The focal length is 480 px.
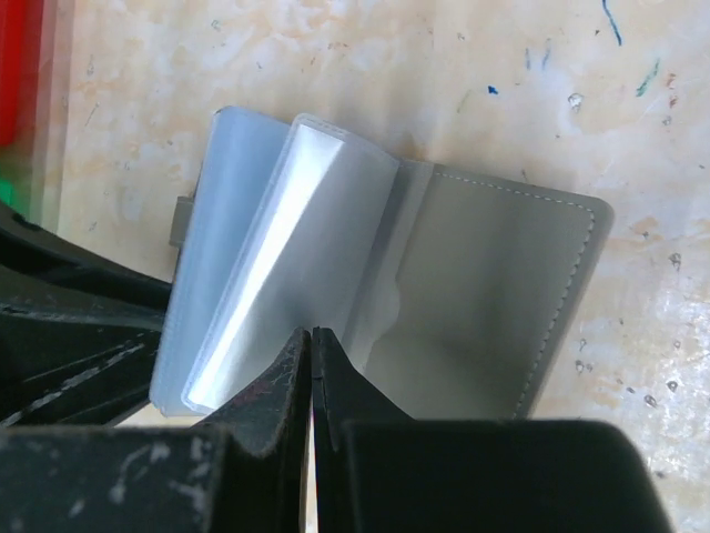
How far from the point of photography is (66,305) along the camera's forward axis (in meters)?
0.14

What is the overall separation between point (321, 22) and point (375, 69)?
0.102 feet

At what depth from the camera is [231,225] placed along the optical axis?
170 millimetres

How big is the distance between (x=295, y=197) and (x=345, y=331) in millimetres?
61

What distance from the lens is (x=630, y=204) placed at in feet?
0.49

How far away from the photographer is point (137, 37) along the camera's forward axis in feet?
0.73

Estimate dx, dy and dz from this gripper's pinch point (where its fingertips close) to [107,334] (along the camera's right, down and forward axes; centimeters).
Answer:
(-6.7, 0.0, 0.1)

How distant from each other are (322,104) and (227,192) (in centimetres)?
5.1

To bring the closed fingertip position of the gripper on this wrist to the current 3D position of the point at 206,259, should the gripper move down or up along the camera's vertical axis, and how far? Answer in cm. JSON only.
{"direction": "up", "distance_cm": 2.4}

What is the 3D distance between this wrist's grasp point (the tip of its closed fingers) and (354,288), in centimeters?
2.6

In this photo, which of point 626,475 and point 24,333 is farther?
point 24,333

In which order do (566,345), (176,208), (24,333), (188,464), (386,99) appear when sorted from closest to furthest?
(188,464)
(24,333)
(566,345)
(386,99)
(176,208)

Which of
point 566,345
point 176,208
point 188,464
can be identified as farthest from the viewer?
point 176,208

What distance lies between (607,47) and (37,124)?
0.884ft

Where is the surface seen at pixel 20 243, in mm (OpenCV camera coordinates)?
(-106, -7, 145)

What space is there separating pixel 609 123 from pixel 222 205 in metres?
0.13

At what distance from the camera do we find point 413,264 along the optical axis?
166 mm

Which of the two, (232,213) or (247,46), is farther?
(247,46)

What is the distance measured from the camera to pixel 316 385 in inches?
3.76

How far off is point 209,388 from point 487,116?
0.415ft

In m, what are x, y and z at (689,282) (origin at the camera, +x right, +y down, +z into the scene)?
(0.097, 0.005, 0.144)

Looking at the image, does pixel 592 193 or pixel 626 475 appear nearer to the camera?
pixel 626 475

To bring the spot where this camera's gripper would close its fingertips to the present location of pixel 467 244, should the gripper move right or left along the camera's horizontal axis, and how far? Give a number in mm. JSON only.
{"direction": "right", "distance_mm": 48}

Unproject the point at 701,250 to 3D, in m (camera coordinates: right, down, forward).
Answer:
(0.100, -0.005, 0.143)

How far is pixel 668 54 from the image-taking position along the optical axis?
0.14 meters

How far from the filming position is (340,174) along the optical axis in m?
0.14

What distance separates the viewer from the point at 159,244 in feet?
0.72
